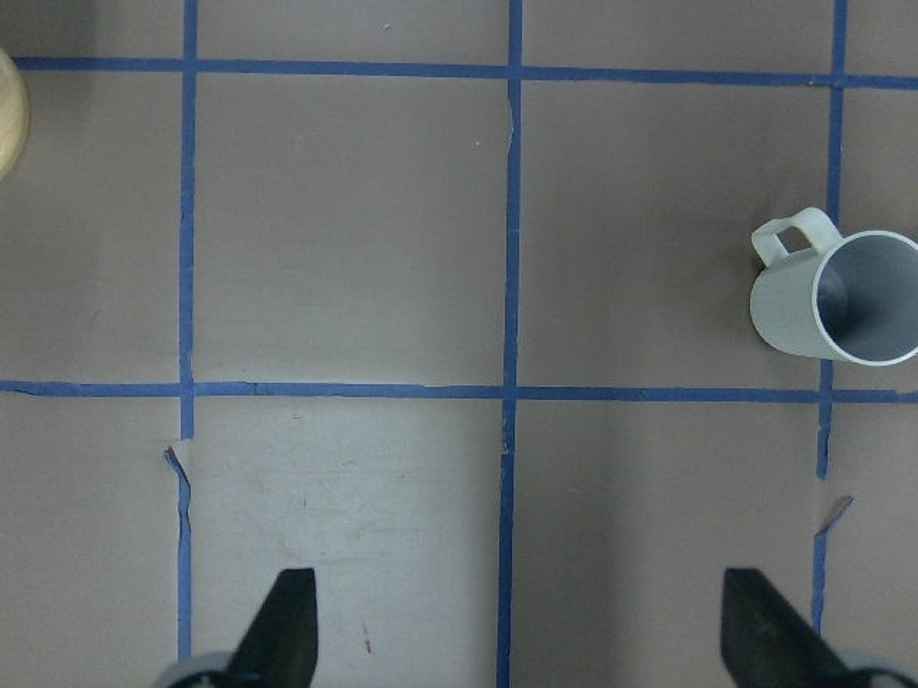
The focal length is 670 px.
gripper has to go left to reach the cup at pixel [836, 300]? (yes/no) no
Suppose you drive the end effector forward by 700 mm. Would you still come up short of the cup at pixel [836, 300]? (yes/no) no
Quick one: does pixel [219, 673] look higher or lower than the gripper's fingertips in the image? lower
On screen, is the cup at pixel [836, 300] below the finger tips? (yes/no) no
